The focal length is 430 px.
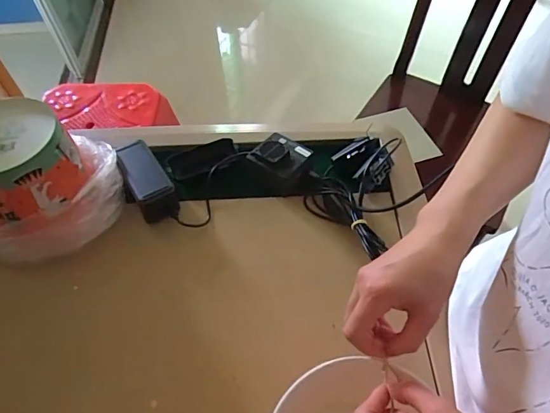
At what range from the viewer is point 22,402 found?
48.0 cm

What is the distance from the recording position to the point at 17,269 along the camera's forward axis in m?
0.572

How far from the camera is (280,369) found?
0.518 meters

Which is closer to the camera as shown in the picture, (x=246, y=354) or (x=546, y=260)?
(x=546, y=260)

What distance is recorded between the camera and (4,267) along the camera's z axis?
585 mm

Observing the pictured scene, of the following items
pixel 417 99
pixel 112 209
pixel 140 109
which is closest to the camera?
pixel 112 209

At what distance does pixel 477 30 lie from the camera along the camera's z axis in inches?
43.48

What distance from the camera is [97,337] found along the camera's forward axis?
1.733 ft

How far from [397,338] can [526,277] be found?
4.36 inches

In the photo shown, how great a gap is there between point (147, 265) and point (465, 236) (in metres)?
0.406

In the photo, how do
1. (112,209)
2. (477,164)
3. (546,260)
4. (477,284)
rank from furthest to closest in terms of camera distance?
(112,209), (477,284), (477,164), (546,260)

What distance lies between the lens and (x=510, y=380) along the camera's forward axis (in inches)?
13.13

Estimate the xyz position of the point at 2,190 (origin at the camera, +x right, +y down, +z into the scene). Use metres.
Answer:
(-0.318, -0.019, 0.497)

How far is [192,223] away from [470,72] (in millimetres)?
939

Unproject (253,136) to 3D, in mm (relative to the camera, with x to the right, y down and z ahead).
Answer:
(-36, -118, 717)

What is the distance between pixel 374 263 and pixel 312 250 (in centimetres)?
22.7

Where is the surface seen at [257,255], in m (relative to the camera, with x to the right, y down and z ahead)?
(-0.024, 0.068, 0.593)

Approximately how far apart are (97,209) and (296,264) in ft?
0.916

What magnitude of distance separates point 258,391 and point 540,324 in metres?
0.318

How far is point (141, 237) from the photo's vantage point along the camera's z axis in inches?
23.44

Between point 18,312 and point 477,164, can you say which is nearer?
point 477,164

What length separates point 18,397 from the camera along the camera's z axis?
482 mm

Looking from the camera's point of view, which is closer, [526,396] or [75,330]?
[526,396]
